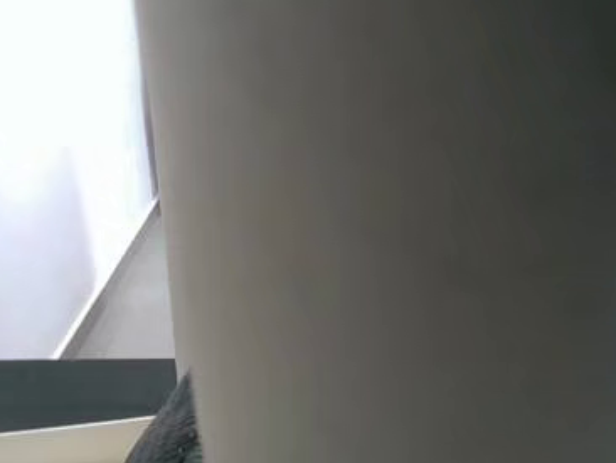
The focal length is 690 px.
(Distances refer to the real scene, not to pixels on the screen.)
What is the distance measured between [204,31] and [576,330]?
4.1 centimetres

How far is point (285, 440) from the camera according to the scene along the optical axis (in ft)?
0.22

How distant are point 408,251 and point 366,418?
0.02 metres

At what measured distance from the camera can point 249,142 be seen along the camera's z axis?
0.06 metres

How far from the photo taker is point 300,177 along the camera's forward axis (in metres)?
0.06

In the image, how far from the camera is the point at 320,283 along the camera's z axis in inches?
2.46

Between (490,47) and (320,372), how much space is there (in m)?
0.03

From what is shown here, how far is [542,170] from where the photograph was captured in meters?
0.05

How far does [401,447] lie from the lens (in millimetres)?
62

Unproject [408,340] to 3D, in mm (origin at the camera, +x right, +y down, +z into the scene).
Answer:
(9, 10, 60)

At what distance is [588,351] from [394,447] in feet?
0.06

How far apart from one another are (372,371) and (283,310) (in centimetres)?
1.0

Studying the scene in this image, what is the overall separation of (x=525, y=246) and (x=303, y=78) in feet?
0.08

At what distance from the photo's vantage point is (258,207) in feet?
0.21

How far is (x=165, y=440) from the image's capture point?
7.6 centimetres

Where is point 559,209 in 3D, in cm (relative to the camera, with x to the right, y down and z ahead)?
(2.0, -0.2, 5.5)

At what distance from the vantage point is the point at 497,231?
5.6 cm

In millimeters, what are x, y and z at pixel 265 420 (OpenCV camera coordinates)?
(-4, 19, 68)
